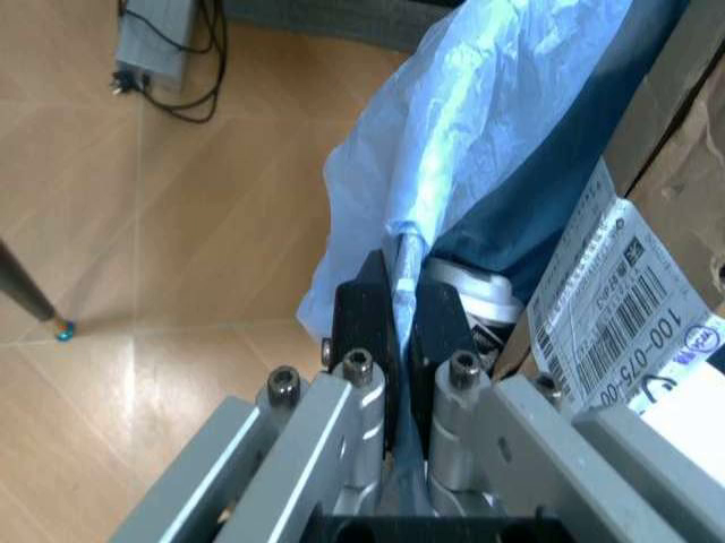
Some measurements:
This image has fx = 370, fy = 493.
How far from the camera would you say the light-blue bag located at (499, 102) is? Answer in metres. Approx. 0.121 m
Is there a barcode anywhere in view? Yes, there's one on the white label at the right.
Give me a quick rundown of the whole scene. The gripper is pinching a bunched-up piece of thin light-blue plastic over a tan tiled floor. To the right there's cardboard with a white printed label, and a cup with a white lid sits just behind the jaws. A grey box with a black cable is on the floor at the top left.
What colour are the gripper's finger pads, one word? Black
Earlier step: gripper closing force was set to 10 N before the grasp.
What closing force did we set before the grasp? 10 N
